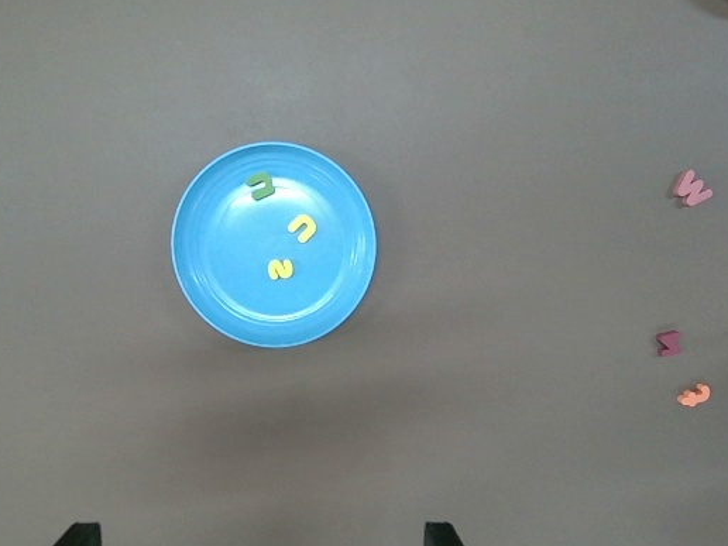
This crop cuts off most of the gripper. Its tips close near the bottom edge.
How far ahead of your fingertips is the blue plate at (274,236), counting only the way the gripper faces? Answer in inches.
Looking down the gripper's axis, the fingertips are behind the blue plate by 15.3 inches.

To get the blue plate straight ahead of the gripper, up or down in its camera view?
To point straight at the blue plate, the robot's hand shifts in its camera picture up.

